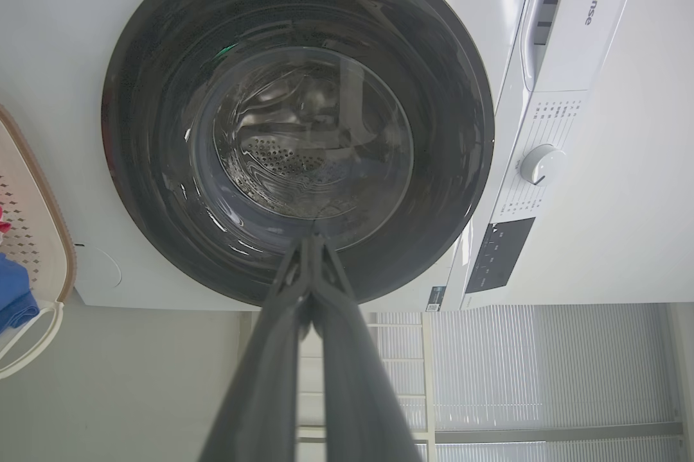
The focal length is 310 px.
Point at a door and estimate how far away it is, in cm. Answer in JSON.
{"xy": [172, 161], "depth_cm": 42.0}
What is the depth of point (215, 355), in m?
1.387
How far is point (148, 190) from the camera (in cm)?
42.9
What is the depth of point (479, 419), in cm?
183.1
